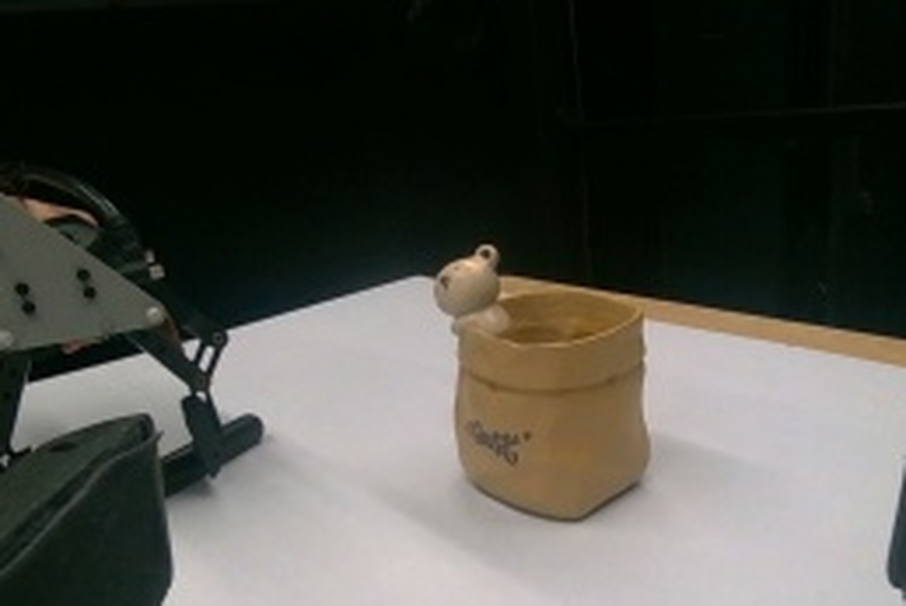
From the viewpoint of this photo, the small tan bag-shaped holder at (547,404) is 29.2 cm away.
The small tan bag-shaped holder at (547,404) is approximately 7.7 cm in width.
